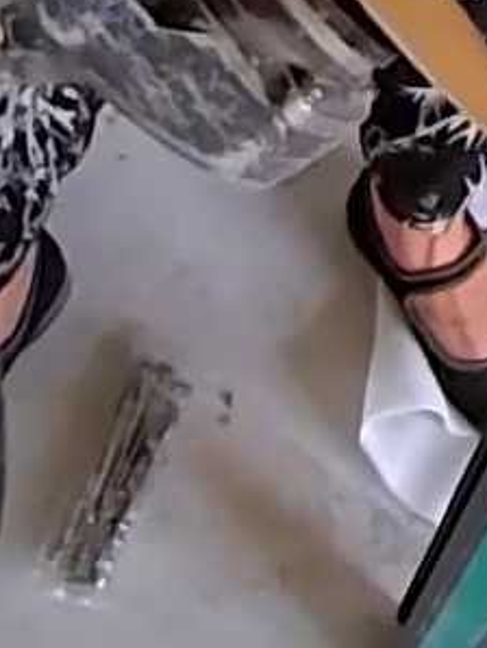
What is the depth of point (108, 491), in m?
0.856
